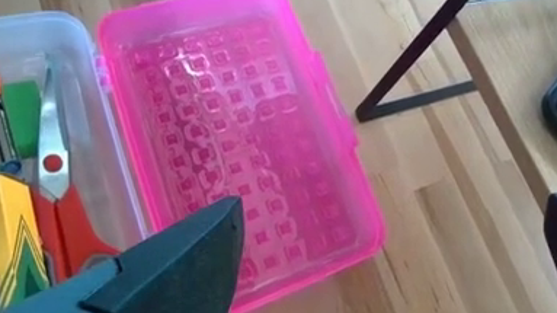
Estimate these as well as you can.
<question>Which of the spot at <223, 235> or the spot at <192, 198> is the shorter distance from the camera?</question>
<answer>Of the spot at <223, 235> and the spot at <192, 198>, the camera is closer to the spot at <223, 235>.</answer>
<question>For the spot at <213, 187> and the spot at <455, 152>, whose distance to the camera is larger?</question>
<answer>Ranking the spot at <213, 187> and the spot at <455, 152> by depth, the farther comes out as the spot at <455, 152>.</answer>
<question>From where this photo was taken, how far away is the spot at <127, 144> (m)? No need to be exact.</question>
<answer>Looking through the camera, the spot at <127, 144> is about 0.33 metres away.</answer>
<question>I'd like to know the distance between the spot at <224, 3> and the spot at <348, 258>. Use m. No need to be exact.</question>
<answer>The segment joining the spot at <224, 3> and the spot at <348, 258> has a length of 0.22 metres.</answer>
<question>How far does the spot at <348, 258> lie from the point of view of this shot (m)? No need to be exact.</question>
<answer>The spot at <348, 258> sits 0.34 metres from the camera.</answer>
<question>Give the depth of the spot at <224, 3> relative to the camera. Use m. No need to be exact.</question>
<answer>The estimated depth of the spot at <224, 3> from the camera is 0.38 metres.</answer>
